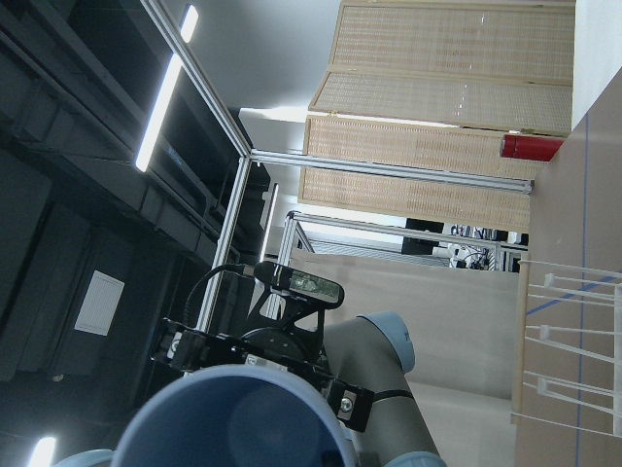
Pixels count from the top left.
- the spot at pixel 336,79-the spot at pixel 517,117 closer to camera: the spot at pixel 517,117
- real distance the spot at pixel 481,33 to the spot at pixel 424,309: 134cm
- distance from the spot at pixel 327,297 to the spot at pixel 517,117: 176cm
